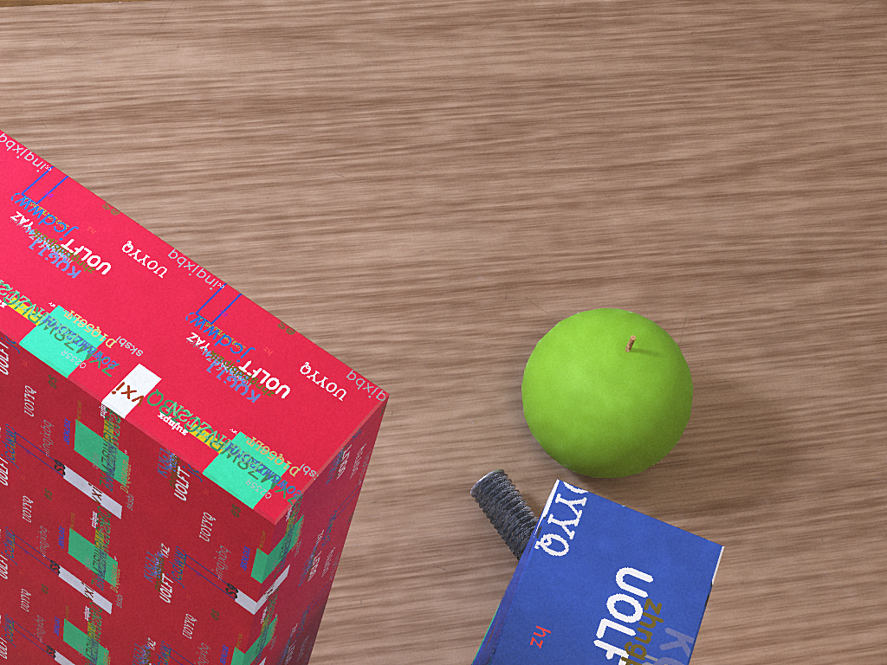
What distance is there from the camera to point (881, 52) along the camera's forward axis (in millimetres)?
1153

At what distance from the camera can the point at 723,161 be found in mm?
1081

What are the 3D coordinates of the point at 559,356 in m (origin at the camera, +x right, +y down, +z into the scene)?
(0.054, 0.011, 0.905)

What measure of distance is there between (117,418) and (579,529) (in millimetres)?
185

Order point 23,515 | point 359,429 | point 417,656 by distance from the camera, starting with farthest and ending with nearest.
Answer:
point 417,656
point 23,515
point 359,429

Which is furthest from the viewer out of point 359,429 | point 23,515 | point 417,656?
point 417,656

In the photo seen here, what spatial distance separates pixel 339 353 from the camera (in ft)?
3.154

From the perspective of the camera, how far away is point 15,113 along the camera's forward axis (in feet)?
3.307

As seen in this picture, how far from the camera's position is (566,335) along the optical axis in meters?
0.911

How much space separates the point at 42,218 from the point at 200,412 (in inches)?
3.12

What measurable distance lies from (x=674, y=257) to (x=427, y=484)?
202mm

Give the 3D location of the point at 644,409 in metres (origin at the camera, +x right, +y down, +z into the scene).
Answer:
(0.092, 0.036, 0.894)

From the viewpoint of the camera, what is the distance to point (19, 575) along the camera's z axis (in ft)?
2.161

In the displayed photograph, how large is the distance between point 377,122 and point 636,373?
0.238 m

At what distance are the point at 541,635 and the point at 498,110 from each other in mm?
491

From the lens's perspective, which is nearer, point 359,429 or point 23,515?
point 359,429

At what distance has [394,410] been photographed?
948 mm

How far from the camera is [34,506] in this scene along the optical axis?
0.614 meters

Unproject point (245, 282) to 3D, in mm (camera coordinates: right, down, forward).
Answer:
(-99, -25, 975)

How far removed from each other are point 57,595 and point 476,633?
0.927 ft

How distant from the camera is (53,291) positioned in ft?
1.827

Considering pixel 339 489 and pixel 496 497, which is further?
pixel 496 497

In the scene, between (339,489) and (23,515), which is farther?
(23,515)
